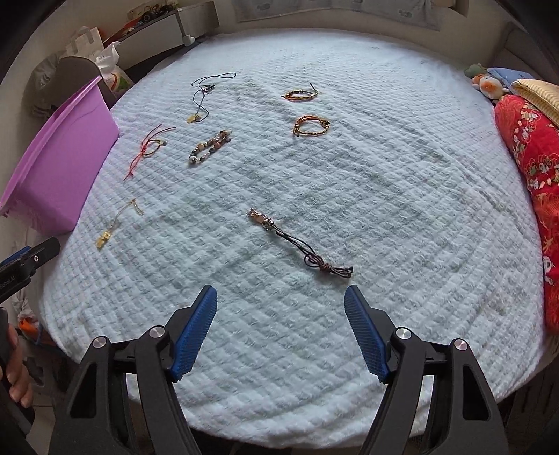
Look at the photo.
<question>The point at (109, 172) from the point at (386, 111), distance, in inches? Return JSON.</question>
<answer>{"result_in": 23.1}</answer>
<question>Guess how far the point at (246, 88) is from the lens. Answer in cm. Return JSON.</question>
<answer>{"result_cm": 39.0}</answer>
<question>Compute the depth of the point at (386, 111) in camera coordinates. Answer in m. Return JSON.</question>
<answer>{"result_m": 0.335}</answer>
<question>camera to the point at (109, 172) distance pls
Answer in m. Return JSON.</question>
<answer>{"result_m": 0.334}</answer>
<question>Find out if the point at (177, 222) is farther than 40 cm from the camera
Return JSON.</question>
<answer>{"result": false}</answer>
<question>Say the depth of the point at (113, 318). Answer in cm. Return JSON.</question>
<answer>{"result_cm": 20.8}</answer>
